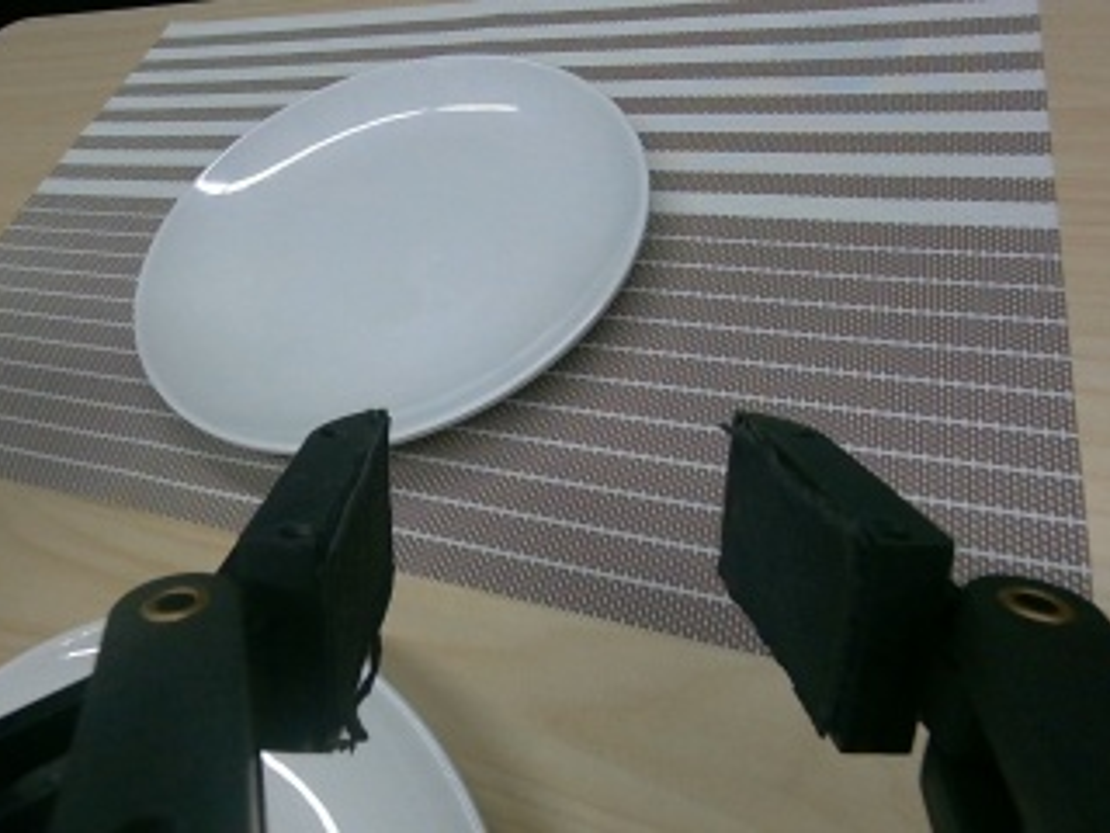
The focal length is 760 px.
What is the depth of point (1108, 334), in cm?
21.0
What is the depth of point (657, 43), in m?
0.33
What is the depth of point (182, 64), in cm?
43.1
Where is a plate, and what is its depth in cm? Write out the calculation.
Location: (397, 248)
Edges: (151, 374), (632, 133)
Size in the image = sqrt((632 - 151)^2 + (374 - 133)^2) = 538 px
Real size ≈ 19.6 cm
Depth = focal length * real size / size in the image = 760 * 19.6 / 538 = 27.7 cm
